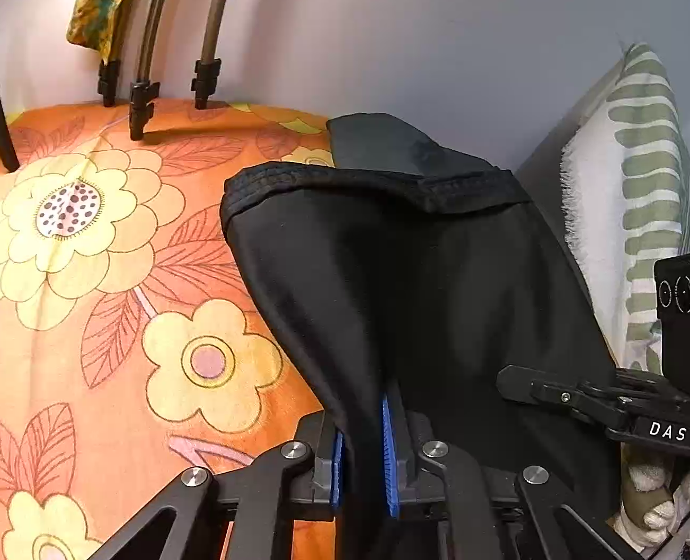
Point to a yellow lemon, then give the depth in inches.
I can't answer that: there isn't a yellow lemon in the photo.
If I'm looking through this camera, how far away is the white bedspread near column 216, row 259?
I don't see the white bedspread anywhere in the frame.
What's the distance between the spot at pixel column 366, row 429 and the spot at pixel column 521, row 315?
4.5 inches
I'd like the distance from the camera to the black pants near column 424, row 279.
6.3 inches
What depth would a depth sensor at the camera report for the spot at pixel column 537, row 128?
17.7 inches
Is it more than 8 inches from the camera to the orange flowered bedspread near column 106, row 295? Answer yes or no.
no
